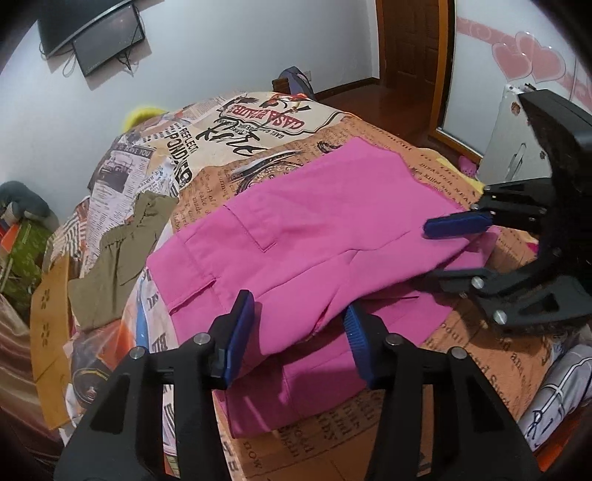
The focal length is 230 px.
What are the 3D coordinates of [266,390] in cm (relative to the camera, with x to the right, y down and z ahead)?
(-1.9, 9.4, 11.7)

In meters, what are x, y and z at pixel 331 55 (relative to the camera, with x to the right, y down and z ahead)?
(0.290, -1.565, 1.471)

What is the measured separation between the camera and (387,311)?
0.14 m

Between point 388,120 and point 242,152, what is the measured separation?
58.22 inches

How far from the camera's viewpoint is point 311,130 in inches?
16.72

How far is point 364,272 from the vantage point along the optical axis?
0.14m

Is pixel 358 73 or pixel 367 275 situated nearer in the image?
pixel 367 275

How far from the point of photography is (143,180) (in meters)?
0.47

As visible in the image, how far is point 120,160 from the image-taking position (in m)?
0.48

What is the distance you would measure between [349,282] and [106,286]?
0.43 m

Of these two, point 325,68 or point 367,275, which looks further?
point 325,68

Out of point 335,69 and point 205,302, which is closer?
point 205,302

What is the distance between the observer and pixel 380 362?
0.223 feet

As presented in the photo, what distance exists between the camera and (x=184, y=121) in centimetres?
55.4

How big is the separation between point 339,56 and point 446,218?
6.930 ft

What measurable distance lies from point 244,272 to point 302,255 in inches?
1.86

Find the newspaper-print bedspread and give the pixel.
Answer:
(493,360)

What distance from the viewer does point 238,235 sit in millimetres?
193
